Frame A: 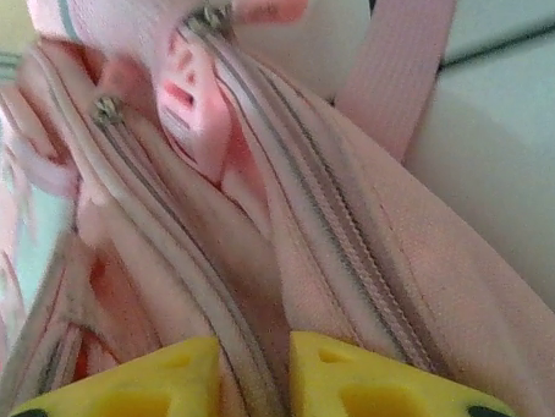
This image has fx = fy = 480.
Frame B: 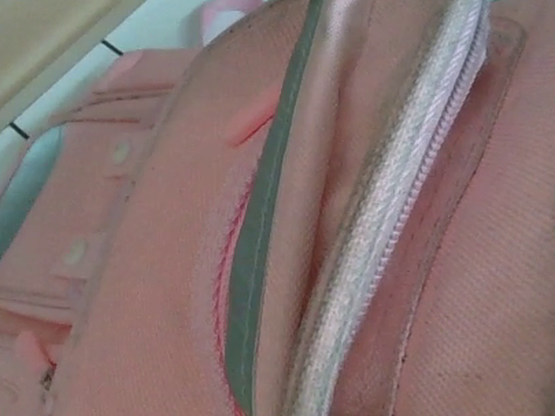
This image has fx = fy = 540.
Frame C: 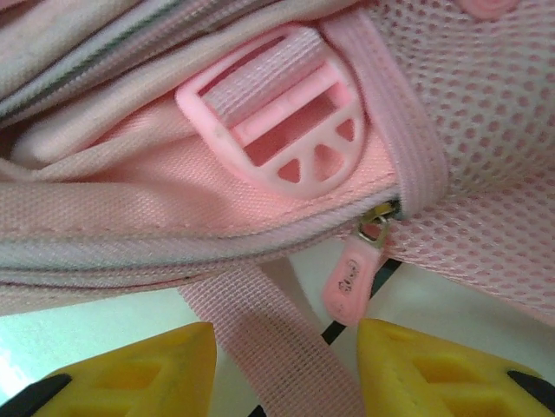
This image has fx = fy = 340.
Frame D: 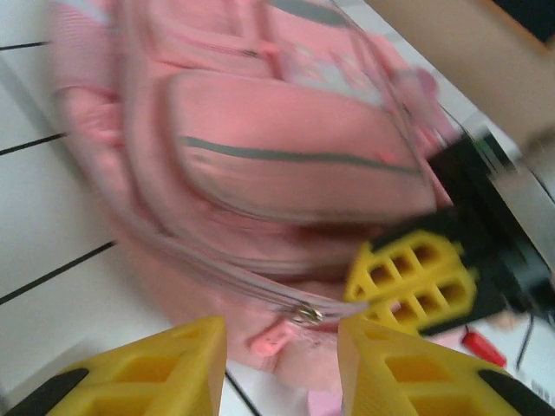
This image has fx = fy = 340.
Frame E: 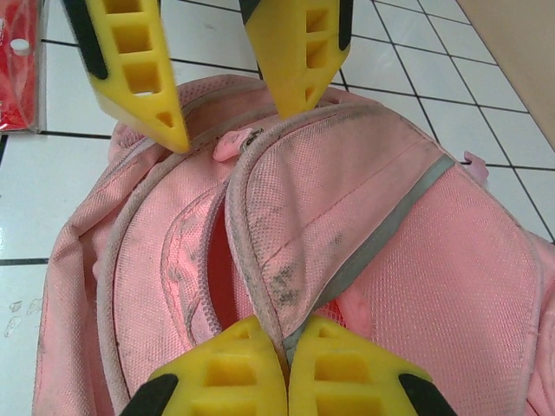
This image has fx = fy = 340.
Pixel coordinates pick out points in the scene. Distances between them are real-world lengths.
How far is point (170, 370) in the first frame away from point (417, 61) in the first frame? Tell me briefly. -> About 0.10 meters.
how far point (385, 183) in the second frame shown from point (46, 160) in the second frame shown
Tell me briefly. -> 0.35 meters
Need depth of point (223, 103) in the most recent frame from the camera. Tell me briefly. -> Its depth is about 0.17 meters.
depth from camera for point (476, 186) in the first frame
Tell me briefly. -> Its depth is about 0.12 meters.
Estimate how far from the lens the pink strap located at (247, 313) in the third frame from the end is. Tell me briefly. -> About 0.10 meters from the camera.
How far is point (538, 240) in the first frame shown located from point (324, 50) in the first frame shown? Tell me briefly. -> Looks like 0.09 meters.
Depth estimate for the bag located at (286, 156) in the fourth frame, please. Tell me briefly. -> Approximately 0.25 meters.
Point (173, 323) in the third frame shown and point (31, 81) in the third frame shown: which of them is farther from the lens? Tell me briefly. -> Point (173, 323) in the third frame shown is further.
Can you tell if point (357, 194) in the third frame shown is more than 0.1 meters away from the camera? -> no
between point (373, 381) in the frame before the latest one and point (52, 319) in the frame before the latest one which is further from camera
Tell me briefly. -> point (52, 319) in the frame before the latest one
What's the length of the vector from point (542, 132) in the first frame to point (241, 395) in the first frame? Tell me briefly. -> Just about 0.08 meters.
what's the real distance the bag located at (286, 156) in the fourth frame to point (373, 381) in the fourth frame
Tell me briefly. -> Around 0.20 meters.
